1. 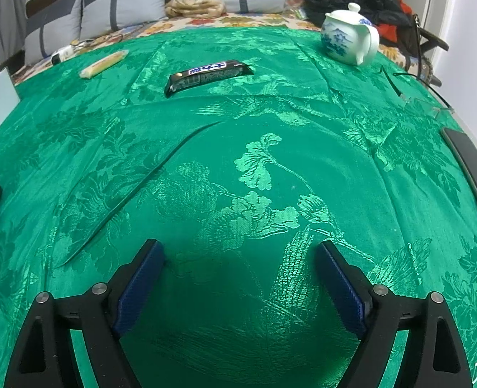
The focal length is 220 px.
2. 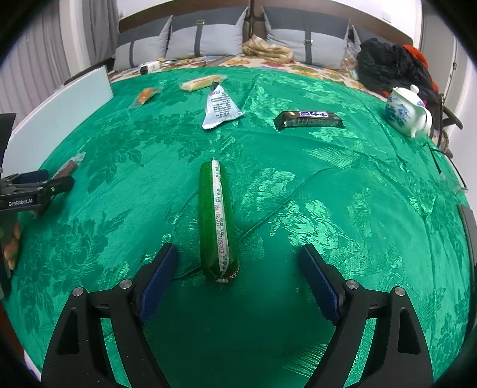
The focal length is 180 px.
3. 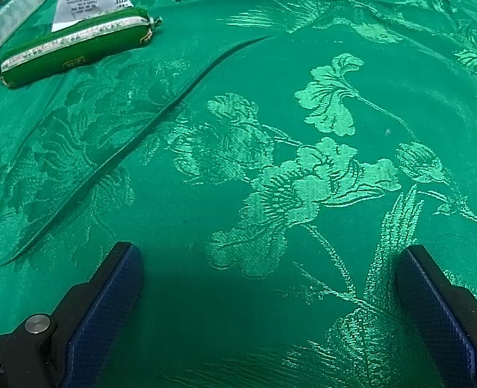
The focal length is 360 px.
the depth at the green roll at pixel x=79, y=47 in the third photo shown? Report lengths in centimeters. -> 17.6 centimetres
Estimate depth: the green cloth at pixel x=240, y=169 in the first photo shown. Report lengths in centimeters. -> 15.2 centimetres
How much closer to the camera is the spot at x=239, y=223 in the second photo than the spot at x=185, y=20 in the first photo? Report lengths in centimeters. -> 66.1 centimetres
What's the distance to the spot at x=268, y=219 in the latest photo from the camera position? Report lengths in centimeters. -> 13.0 centimetres
